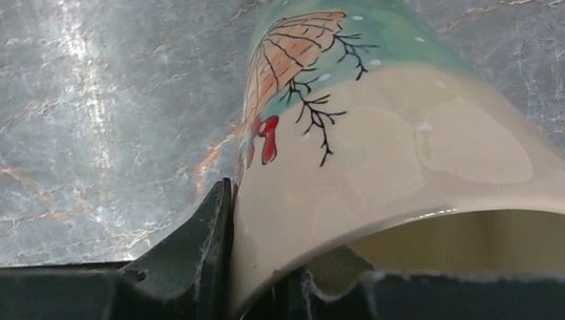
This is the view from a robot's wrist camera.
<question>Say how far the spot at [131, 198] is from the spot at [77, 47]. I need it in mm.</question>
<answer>Estimated: 105 mm.</answer>
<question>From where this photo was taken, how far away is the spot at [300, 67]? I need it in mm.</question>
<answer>Close to 122 mm.</answer>
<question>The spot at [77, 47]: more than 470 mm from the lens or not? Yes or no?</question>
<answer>No.</answer>
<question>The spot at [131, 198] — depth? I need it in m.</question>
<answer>Estimated at 0.302 m.</answer>
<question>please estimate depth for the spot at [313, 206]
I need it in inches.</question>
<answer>Roughly 3.3 in.</answer>
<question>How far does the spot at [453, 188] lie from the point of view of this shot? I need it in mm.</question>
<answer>Its depth is about 76 mm.</answer>
